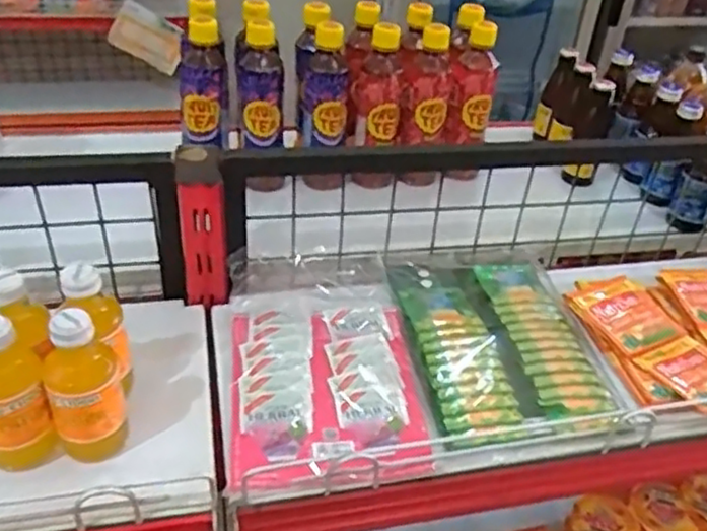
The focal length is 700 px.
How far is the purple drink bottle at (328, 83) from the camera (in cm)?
83.8
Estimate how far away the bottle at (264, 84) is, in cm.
82.0
